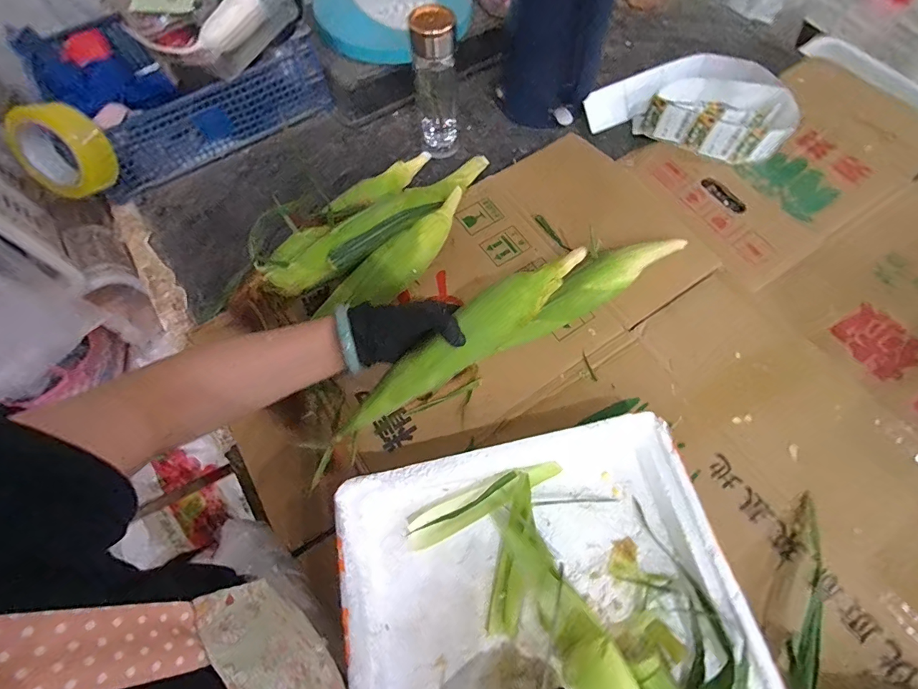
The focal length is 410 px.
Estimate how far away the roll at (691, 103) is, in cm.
67.6
